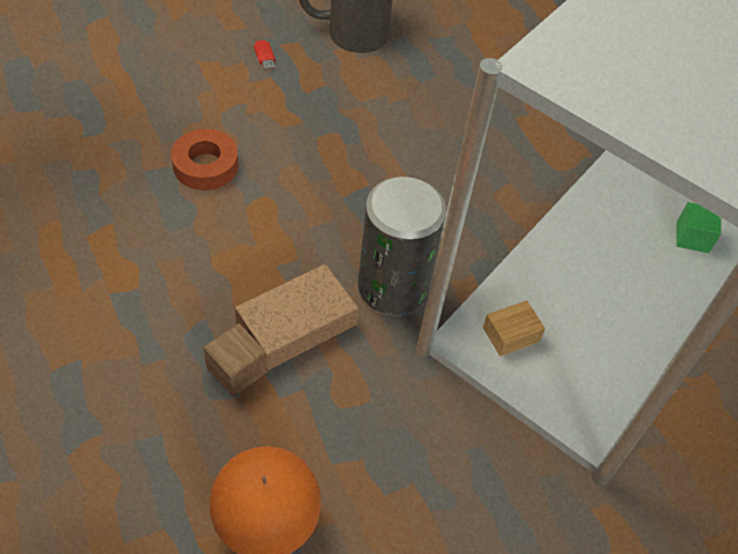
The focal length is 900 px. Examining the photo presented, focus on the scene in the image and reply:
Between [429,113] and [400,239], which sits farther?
[429,113]

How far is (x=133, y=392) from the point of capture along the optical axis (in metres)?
0.759

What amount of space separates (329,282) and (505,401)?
18.6cm

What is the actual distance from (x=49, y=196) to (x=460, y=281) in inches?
15.92

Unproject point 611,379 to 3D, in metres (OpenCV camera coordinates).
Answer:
(0.212, 0.089, 0.787)

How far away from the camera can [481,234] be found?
0.885m

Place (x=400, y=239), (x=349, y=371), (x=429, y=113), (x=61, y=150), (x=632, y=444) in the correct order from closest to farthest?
(x=632, y=444) → (x=400, y=239) → (x=349, y=371) → (x=61, y=150) → (x=429, y=113)

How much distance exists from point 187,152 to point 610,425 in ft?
1.558

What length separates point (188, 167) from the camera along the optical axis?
882 millimetres

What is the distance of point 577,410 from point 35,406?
1.485ft

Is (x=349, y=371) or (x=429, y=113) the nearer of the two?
(x=349, y=371)

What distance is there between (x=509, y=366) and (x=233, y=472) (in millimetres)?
266

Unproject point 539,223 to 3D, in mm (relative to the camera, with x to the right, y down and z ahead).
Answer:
(166, -52, 883)

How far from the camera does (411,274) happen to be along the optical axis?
2.515 feet

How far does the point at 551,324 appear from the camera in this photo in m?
0.815

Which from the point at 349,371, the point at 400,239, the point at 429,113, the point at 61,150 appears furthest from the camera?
the point at 429,113

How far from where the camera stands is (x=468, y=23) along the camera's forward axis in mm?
1069

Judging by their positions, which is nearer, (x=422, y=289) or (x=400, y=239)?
(x=400, y=239)

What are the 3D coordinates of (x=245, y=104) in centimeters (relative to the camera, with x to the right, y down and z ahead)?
(-13.2, -18.4, 96.4)

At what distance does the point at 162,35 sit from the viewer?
1018 millimetres

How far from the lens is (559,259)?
0.860 m

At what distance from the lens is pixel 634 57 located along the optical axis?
550 mm

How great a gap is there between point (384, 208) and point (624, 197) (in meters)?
0.302
